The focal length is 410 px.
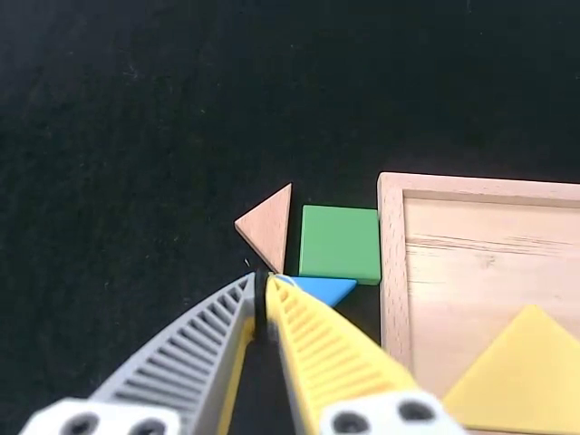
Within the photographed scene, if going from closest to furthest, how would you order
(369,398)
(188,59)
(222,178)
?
(369,398)
(222,178)
(188,59)

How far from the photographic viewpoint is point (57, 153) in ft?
0.707

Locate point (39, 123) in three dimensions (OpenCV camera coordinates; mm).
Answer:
(-131, -48, 226)

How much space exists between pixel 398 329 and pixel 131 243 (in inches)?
4.84

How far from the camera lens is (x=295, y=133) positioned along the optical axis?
222mm

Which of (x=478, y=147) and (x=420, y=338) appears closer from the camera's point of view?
(x=420, y=338)

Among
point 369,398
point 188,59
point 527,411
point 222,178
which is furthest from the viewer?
point 188,59

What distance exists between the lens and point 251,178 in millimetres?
208

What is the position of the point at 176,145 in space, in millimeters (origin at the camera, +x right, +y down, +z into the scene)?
(-55, -35, 218)

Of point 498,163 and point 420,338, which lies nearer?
point 420,338

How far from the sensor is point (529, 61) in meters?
0.247

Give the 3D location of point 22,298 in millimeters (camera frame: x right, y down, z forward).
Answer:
(-111, 37, 178)

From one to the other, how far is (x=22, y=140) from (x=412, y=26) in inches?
9.44

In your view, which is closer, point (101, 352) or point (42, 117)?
point (101, 352)

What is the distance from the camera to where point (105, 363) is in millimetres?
165

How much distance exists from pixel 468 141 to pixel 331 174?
0.077 m

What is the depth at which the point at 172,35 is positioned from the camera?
0.859 feet

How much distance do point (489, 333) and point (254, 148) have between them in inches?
5.46

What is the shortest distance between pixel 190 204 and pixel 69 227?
2.24 inches

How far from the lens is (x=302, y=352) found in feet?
0.324

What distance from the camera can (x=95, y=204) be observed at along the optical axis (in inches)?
7.89

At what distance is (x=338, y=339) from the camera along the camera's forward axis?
10.1cm

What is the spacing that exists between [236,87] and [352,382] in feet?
0.626
